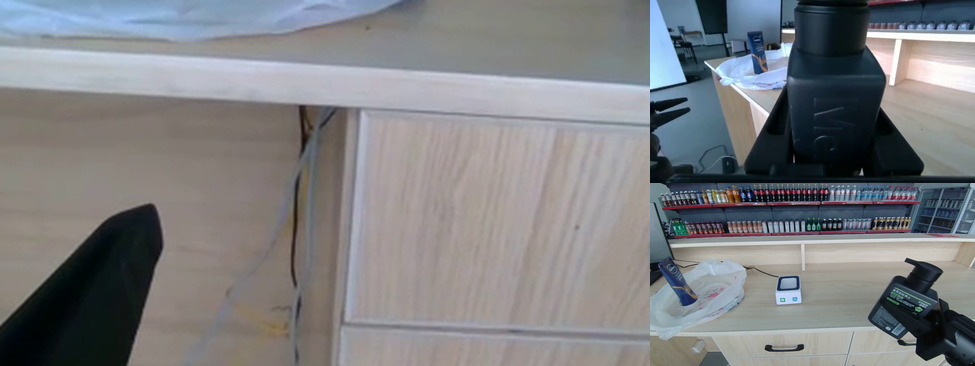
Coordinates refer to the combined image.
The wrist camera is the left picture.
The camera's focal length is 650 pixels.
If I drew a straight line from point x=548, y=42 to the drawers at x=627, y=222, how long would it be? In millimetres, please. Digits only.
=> 92
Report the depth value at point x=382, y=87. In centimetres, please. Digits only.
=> 25.8
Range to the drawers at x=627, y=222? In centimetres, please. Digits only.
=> 29.3
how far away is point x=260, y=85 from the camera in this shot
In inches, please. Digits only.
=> 10.4
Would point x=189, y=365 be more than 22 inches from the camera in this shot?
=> yes
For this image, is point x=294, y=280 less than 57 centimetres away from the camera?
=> no
